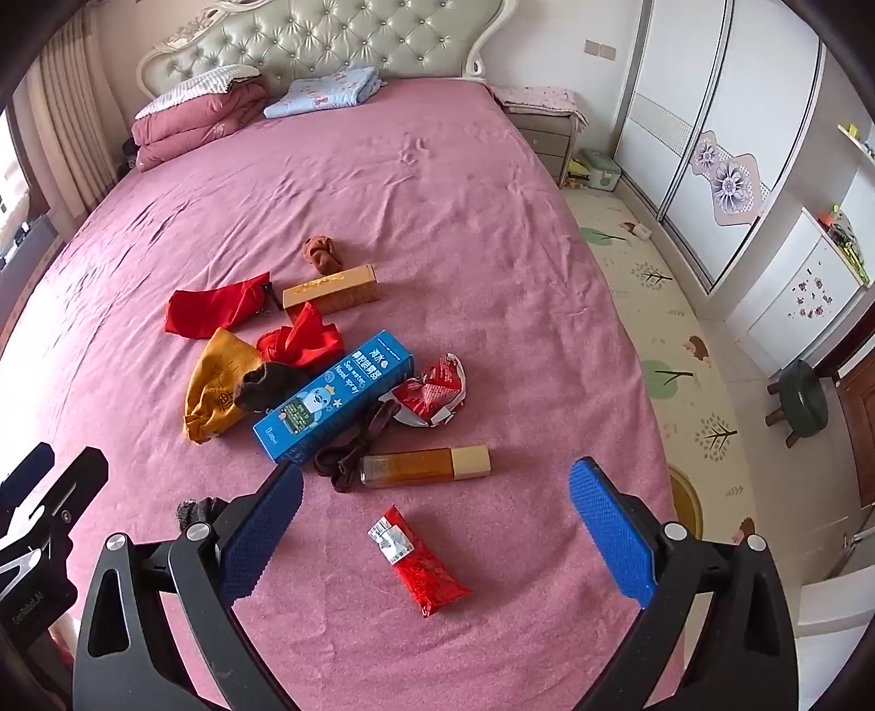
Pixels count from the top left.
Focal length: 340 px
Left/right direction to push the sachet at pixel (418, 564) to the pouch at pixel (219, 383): left.
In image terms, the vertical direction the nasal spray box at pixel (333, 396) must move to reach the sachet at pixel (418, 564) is down.
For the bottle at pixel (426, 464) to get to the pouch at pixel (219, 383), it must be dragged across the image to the left.
